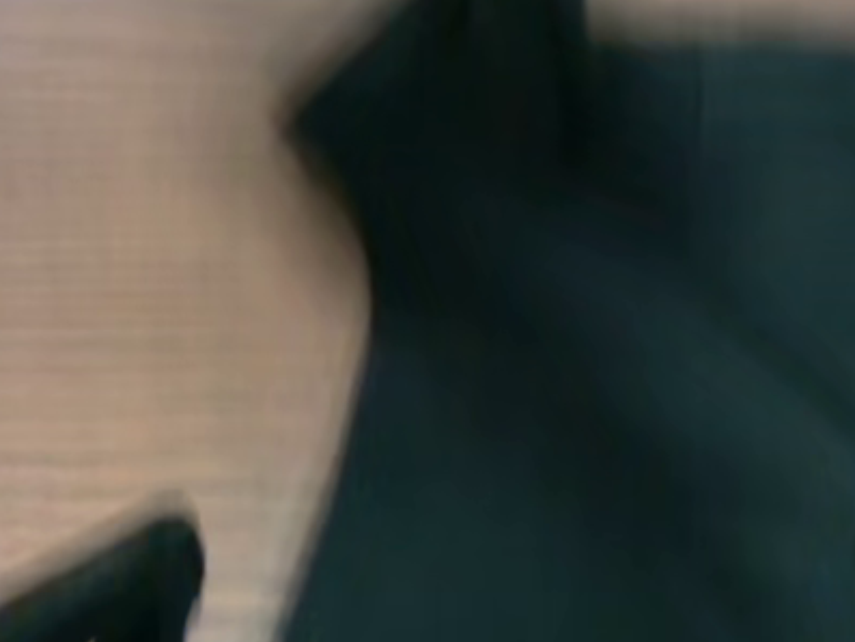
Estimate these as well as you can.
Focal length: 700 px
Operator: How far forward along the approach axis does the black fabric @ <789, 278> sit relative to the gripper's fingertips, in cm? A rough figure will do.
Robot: 16
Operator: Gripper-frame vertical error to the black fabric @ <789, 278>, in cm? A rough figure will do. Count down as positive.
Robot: 4
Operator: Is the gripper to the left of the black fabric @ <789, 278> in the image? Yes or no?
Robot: yes
